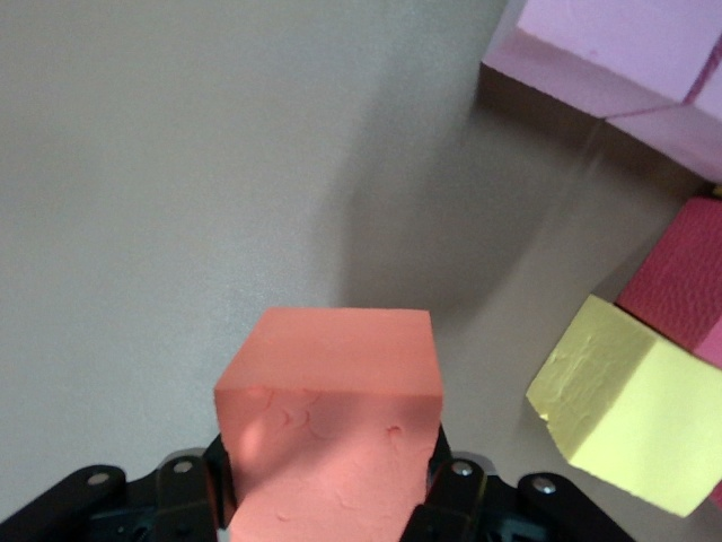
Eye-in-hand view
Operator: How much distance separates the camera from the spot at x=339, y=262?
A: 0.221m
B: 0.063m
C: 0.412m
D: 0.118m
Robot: A
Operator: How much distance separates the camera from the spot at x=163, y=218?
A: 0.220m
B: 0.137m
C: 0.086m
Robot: A
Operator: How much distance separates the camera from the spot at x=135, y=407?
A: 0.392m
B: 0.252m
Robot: B
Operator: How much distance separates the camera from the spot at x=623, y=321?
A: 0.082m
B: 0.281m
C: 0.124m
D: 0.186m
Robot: D
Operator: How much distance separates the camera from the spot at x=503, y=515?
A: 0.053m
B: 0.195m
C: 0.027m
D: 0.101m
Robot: D
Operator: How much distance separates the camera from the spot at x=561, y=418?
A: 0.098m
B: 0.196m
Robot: B
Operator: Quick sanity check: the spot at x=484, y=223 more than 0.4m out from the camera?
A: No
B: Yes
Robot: A
